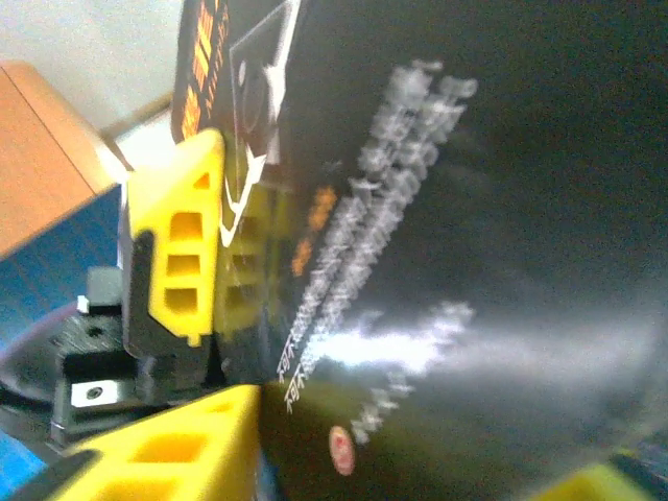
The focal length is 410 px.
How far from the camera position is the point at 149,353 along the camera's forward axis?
0.405ft

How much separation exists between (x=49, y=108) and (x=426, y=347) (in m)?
2.051

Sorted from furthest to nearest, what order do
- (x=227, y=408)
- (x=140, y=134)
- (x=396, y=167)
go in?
(x=140, y=134) > (x=227, y=408) > (x=396, y=167)

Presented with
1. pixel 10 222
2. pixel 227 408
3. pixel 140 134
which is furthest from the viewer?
pixel 140 134

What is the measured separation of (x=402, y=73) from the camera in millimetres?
52

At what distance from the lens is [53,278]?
0.680 metres

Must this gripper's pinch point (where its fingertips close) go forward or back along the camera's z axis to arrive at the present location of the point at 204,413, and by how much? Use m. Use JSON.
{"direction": "back", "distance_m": 0.018}

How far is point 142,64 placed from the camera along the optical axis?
6.441 feet

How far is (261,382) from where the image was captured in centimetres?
9.0

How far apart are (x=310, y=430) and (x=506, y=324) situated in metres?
0.043

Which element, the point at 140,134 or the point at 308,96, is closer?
the point at 308,96

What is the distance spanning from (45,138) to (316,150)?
1911 millimetres

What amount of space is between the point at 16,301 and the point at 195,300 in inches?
28.36

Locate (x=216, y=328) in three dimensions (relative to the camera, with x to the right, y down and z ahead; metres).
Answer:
(-0.038, 0.024, 0.131)

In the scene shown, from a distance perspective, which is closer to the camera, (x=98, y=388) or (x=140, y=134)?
(x=98, y=388)

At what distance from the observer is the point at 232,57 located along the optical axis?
0.107 meters

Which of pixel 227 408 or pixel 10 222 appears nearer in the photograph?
pixel 227 408

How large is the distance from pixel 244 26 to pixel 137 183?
0.057 metres

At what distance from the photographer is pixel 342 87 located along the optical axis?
0.206 feet

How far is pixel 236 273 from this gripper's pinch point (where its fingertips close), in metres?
0.044

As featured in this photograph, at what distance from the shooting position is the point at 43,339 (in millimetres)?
210

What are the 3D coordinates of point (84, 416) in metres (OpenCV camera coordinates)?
(-0.082, 0.053, 0.131)

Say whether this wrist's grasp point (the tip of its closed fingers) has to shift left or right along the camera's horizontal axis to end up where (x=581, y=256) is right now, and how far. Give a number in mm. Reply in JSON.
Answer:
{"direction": "right", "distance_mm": 20}

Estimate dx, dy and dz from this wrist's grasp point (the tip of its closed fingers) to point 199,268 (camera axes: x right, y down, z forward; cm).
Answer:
(-4.3, -3.0, 3.3)

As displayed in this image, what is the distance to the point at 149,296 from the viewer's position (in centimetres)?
11.9

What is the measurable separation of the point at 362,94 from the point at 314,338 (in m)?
0.039

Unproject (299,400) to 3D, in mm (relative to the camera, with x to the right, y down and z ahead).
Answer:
(-7, 26, 73)
